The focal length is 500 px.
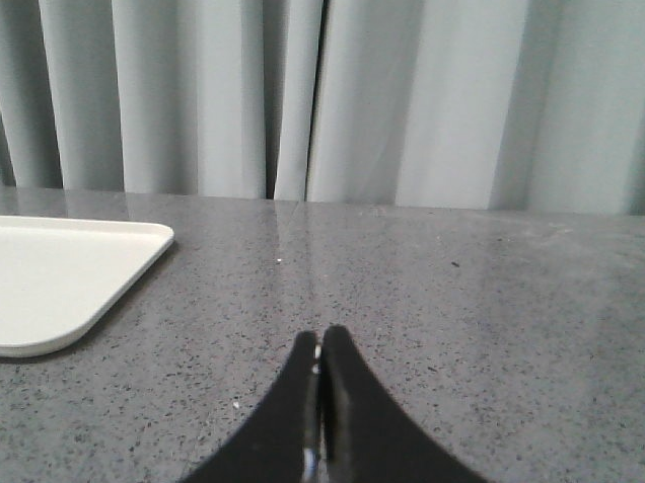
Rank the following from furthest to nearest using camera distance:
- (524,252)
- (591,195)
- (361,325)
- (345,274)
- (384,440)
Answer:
(591,195)
(524,252)
(345,274)
(361,325)
(384,440)

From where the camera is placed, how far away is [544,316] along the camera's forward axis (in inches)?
14.60

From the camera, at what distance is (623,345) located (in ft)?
1.10

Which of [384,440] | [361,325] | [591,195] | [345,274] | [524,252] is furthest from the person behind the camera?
[591,195]

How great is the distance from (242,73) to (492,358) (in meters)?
0.44

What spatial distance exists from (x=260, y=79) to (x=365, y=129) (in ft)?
0.47

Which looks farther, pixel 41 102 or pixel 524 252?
pixel 41 102

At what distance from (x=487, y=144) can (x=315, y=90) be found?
0.22 metres

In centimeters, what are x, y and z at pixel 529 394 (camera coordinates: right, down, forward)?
(11.6, 8.5, 28.4)

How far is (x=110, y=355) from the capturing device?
0.30m

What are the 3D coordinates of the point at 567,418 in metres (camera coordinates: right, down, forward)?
(0.128, 0.092, 0.266)

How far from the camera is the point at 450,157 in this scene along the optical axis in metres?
0.63

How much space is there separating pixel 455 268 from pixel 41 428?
0.33 metres

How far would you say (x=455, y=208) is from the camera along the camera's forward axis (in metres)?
0.64

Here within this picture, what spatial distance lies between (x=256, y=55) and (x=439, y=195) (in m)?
0.29

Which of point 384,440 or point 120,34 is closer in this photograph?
point 384,440

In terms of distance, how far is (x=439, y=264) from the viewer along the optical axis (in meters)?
0.46

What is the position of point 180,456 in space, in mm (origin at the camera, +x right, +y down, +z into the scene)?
(-65, 98, 232)

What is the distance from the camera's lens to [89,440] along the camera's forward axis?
0.785ft

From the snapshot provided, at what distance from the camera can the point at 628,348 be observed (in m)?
0.33

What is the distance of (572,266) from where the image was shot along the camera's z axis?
461 mm

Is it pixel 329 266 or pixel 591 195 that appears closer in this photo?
pixel 329 266

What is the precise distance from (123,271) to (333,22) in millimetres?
363
